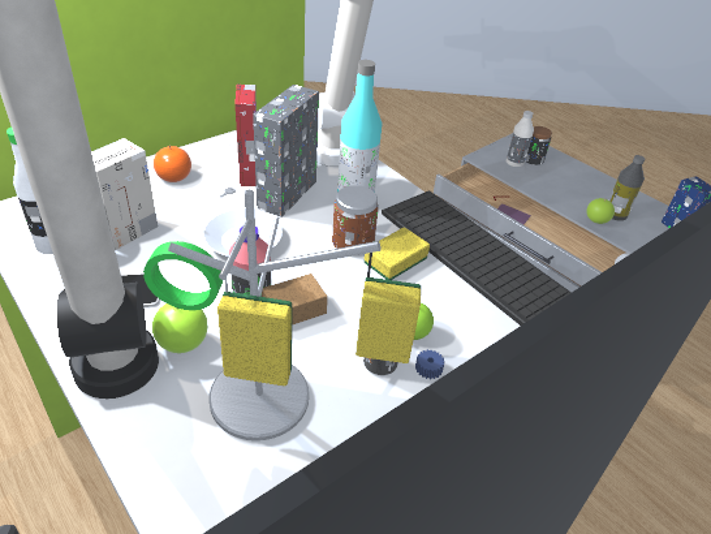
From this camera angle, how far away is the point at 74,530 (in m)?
1.52

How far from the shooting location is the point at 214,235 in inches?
45.29

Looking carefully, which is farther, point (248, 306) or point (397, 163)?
point (397, 163)

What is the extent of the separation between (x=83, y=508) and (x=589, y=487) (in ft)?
3.95

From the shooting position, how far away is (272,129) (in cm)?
110.1

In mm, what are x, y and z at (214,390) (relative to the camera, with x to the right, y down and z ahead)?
(-202, 176, 888)

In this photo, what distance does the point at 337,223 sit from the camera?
1.11 meters

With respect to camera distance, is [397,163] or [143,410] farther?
[397,163]

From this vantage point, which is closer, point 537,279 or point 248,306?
point 248,306

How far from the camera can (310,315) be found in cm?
101.7

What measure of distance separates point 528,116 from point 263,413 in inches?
59.17

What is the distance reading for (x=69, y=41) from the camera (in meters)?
1.14

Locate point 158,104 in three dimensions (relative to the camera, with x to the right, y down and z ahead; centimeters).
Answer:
(-42.7, -35.1, 133.2)

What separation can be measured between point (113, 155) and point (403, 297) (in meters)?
0.62

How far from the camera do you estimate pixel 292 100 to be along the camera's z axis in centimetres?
114.7

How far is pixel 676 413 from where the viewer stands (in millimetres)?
1919

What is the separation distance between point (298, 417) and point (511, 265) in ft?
1.64
